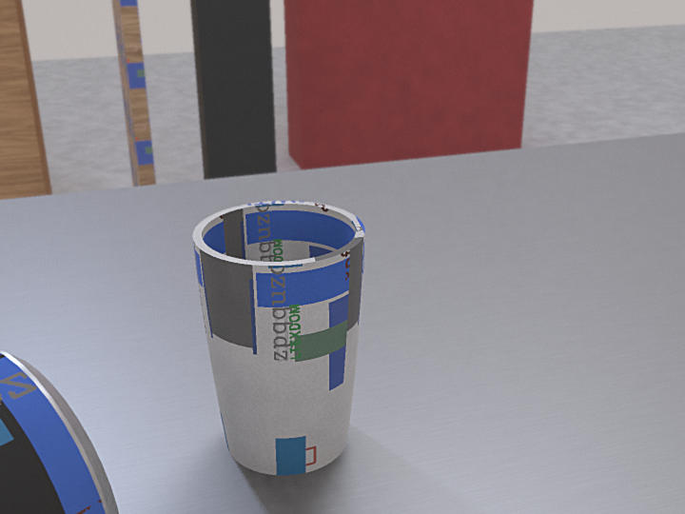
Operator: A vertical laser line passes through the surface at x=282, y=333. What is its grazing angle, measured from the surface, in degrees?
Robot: Roughly 3°
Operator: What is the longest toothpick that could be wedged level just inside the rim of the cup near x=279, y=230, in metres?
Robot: Roughly 0.048m
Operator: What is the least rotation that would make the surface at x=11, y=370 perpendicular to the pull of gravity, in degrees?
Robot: Roughly 11°
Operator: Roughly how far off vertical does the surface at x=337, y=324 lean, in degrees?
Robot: Roughly 3°
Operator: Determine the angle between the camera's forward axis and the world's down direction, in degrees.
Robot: Roughly 66°
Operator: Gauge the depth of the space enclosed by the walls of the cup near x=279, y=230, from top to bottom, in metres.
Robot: Roughly 0.076m
